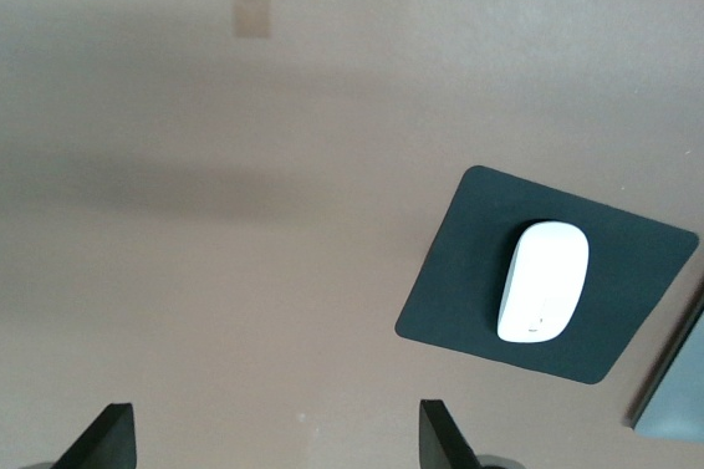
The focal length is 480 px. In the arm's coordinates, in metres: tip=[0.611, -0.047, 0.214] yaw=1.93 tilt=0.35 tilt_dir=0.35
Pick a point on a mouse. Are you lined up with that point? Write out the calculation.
Mouse: pixel (547, 271)
Spot straight below the gripper: (295, 187)
Offset right in the image ≈ 0.191 m
Offset up in the image ≈ -0.064 m
Image right, in the arm's axes = (cos(yaw), sin(yaw)) = (cos(1.93), sin(1.93)) = (-0.352, 0.936)
Image up, in the arm's axes = (-sin(yaw), cos(yaw)) = (-0.936, -0.352)
Move = offset right * image right + offset up * image up = 0.191 * (-0.352, 0.936) + (-0.064) * (-0.936, -0.352) = (-0.007, 0.201) m
Goal = tip + move = (0.611, -0.047) + (-0.007, 0.201) = (0.604, 0.154) m
Distance to move = sqrt((-0.007)^2 + 0.201^2) = 0.201 m
Lined up (within 0.02 m)? 0.201 >= 0.02, so no
